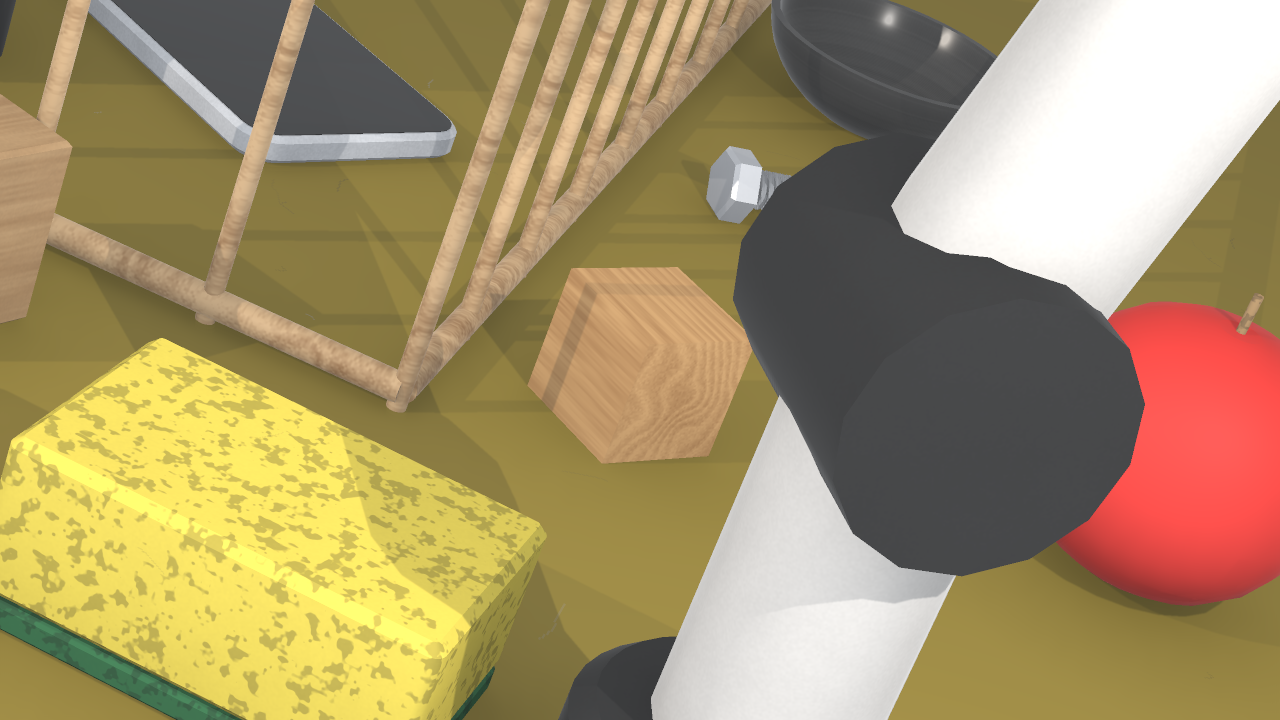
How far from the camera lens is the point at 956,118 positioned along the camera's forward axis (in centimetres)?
42.8

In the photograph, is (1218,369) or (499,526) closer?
(499,526)

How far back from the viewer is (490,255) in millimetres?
642

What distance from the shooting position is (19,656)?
0.486 m

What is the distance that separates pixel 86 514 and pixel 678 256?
0.958 feet

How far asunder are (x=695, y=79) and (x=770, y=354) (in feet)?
1.348

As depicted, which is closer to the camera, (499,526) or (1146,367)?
(499,526)

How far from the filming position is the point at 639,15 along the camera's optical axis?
708 millimetres

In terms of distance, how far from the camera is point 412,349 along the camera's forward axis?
0.604 metres

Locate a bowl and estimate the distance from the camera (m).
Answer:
[882,56], 0.915 m

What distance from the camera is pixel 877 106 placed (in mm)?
845

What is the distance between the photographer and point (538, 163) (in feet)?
2.504

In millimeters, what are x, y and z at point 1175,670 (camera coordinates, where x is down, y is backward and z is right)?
(73, -632, 126)

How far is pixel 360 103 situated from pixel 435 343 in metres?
0.130

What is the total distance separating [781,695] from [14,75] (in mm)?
333

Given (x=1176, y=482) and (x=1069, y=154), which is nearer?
(x=1069, y=154)

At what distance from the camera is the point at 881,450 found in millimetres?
416

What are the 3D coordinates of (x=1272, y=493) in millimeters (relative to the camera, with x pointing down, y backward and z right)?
(31, -619, 146)
